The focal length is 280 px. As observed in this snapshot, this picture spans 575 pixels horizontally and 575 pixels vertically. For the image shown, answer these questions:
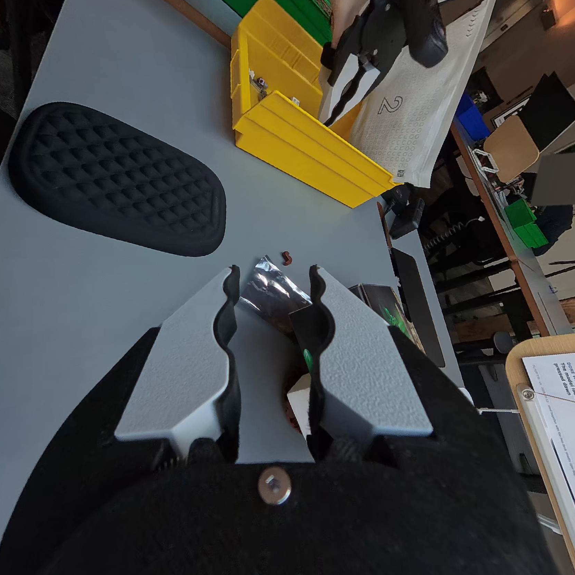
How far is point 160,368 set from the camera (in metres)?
0.077

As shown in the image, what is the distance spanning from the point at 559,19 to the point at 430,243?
19.370 feet

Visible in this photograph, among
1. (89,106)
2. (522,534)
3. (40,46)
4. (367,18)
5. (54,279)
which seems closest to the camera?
(522,534)

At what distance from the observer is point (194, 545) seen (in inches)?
1.65

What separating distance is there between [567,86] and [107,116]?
640.8 cm

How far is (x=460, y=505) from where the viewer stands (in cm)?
5.1

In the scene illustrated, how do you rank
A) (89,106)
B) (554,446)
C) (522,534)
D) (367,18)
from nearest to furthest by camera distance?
1. (522,534)
2. (89,106)
3. (367,18)
4. (554,446)

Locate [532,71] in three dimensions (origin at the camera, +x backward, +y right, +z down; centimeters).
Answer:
(-475.2, 399.5, -353.2)

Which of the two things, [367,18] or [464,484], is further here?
[367,18]

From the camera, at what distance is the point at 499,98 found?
2.647 meters

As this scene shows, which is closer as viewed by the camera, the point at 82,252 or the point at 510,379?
the point at 82,252

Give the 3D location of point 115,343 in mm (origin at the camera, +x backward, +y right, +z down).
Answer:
(-220, -141, 46)

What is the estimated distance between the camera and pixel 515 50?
5.043m

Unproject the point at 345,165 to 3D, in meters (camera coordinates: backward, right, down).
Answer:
(-0.444, 0.089, -0.191)

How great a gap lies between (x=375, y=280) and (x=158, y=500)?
51.1 cm

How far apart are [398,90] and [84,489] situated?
61.1 cm

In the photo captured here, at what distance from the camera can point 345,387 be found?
0.073 m

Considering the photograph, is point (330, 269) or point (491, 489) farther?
point (330, 269)

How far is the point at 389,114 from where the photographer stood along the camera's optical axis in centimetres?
48.5

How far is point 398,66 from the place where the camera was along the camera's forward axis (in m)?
0.495

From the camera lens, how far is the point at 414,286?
62.1 cm

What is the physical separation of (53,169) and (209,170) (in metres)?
0.151

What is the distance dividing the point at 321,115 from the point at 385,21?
120 millimetres
